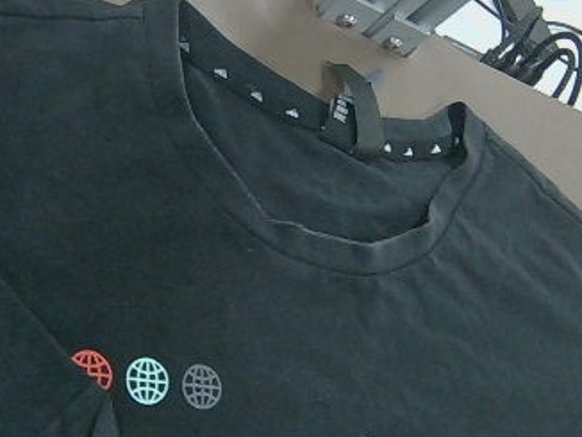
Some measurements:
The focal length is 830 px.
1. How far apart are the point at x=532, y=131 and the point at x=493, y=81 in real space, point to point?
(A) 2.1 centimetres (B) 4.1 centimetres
B
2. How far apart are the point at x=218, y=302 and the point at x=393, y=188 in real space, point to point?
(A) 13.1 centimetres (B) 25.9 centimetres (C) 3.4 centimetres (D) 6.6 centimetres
A
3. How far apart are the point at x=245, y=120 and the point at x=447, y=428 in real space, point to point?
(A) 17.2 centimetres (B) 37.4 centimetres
A
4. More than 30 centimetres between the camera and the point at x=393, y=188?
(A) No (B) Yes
B
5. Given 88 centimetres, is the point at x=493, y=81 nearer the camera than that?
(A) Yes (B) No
A
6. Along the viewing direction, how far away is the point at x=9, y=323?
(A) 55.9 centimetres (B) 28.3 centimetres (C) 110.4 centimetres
B
